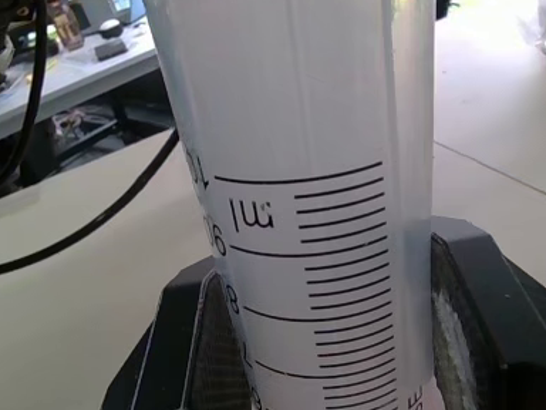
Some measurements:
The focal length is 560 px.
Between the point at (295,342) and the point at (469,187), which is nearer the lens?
The point at (295,342)
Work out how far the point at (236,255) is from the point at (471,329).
31 millimeters
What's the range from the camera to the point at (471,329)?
65 millimeters
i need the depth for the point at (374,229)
72 millimeters
